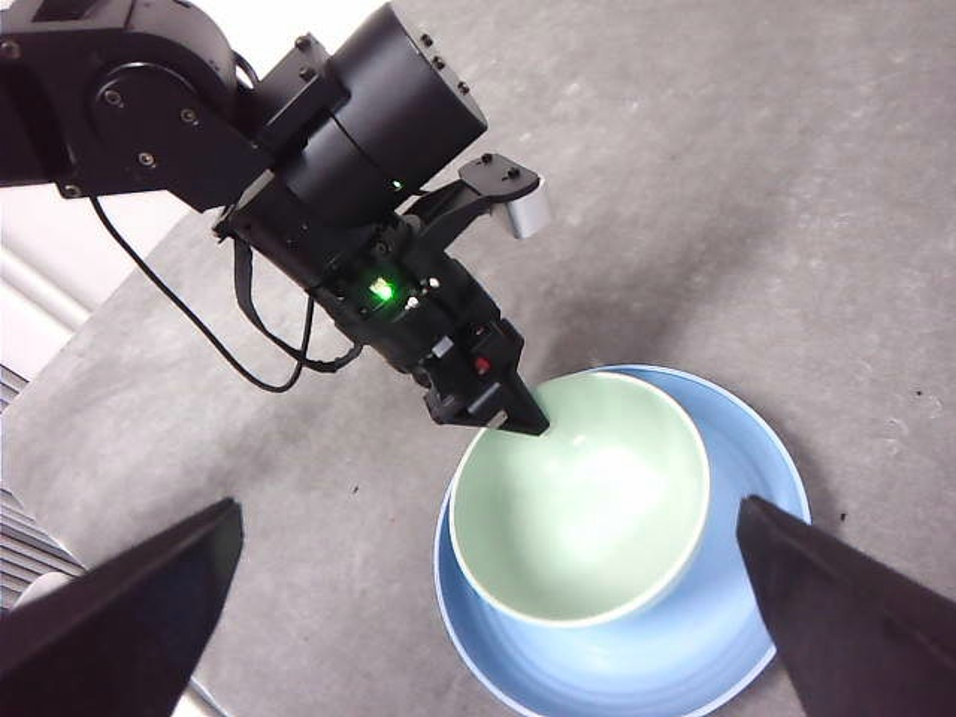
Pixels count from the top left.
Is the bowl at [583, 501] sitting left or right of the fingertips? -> right
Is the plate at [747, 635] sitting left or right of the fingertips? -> right
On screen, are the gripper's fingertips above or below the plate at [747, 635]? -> above
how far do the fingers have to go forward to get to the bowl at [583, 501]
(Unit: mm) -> around 215mm
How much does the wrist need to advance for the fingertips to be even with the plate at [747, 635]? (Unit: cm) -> around 14.2cm
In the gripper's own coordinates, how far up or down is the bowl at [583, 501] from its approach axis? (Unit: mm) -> down 138mm
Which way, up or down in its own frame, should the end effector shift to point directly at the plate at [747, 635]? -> down
